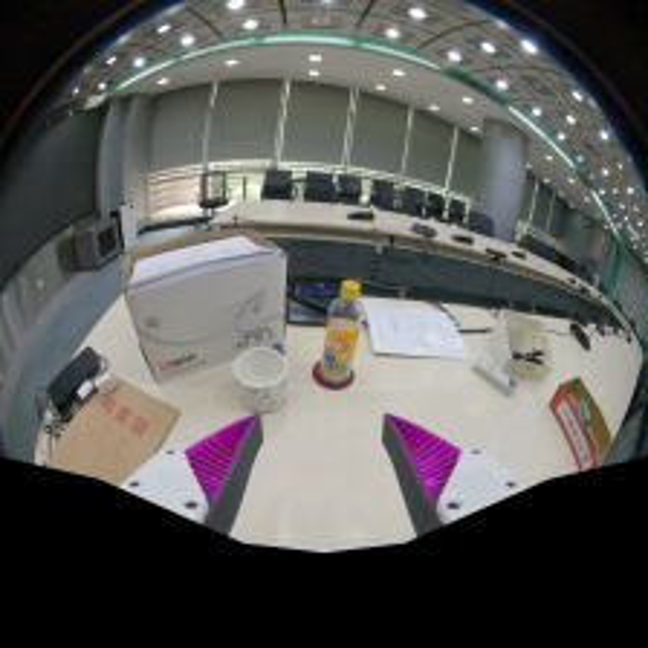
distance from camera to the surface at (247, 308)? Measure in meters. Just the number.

0.48

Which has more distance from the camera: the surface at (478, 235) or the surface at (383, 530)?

surface at (478, 235)

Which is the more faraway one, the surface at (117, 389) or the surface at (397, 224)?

surface at (397, 224)

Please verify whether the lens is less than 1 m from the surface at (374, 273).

Nope

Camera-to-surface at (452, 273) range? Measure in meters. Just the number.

1.94

